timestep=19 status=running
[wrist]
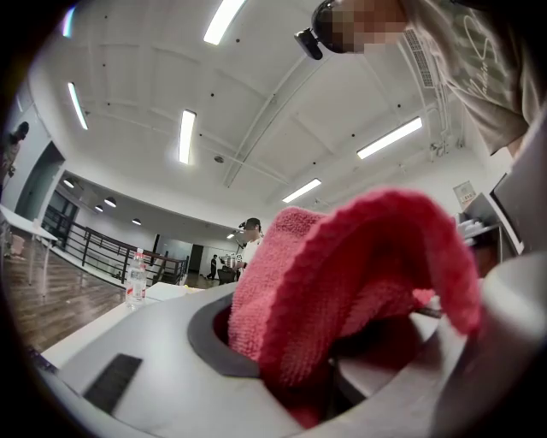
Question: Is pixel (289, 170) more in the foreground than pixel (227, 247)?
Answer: Yes.

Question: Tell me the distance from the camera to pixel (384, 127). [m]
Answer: 1.74

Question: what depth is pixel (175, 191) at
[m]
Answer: 2.70

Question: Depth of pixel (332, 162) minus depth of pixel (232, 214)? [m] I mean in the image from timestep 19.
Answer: -1.01

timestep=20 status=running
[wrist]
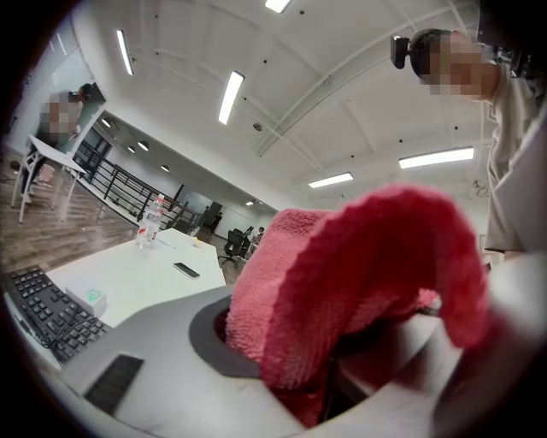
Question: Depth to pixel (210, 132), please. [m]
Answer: 2.87

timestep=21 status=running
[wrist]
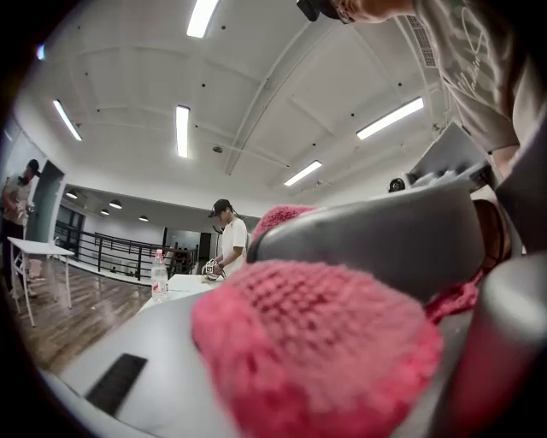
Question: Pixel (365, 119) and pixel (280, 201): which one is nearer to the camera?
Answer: pixel (365, 119)

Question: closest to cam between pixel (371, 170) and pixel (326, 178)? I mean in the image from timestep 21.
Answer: pixel (371, 170)

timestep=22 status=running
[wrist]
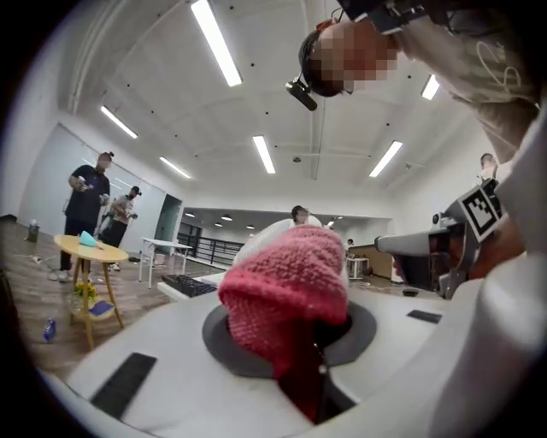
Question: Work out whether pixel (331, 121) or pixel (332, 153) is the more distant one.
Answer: pixel (332, 153)

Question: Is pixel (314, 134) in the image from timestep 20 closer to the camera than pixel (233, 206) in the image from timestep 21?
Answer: Yes.

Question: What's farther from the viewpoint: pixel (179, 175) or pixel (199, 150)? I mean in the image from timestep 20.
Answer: pixel (179, 175)

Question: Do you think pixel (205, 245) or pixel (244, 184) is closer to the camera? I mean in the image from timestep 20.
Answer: pixel (205, 245)

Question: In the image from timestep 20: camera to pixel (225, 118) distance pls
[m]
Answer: 1.95

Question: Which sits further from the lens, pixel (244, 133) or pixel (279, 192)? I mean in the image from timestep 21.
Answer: pixel (279, 192)

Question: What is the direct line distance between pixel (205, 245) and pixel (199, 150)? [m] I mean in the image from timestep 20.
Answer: 2.83

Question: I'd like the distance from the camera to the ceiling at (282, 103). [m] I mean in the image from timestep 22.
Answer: 2.03

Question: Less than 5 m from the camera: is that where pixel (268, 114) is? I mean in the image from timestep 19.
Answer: Yes.

